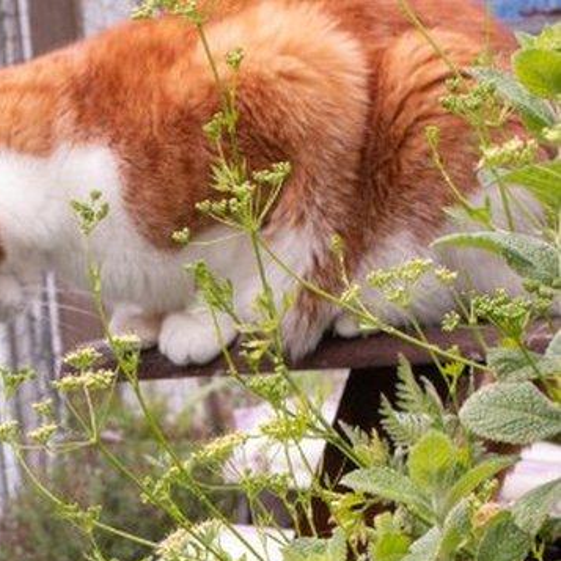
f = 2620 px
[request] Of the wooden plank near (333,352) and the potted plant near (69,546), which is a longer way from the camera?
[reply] The potted plant
